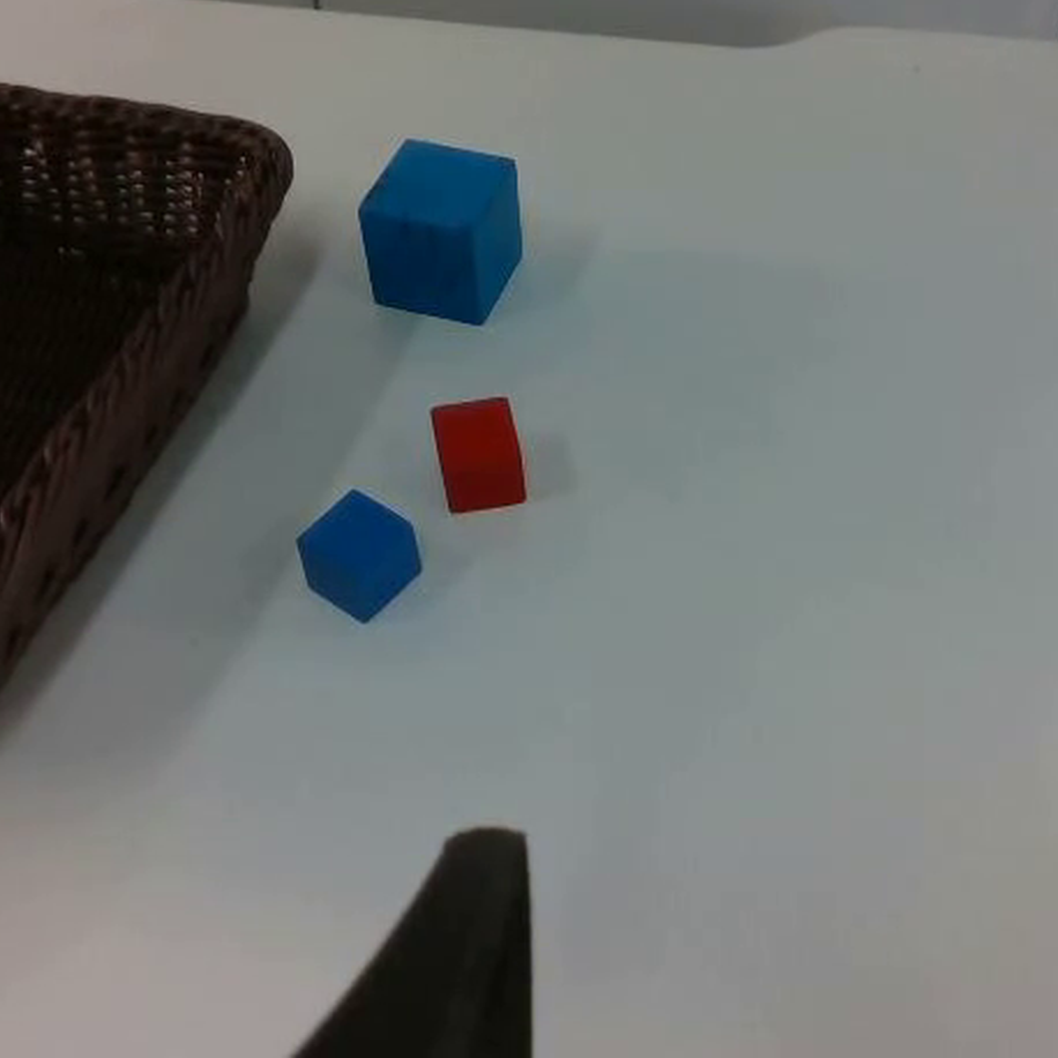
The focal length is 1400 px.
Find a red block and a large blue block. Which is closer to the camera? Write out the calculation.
Red block: at (477, 451), depth ≈ 50.5 cm
Large blue block: at (444, 232), depth ≈ 55.9 cm
Comparison: 50.5 < 55.9
Closer to the camera: red block
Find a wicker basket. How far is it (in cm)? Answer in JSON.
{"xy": [12, 368], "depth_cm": 57.6}
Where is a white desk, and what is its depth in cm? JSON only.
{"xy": [964, 414], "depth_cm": 54.7}
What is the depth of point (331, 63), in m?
0.73
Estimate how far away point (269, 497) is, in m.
0.53
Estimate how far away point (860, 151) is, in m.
0.66
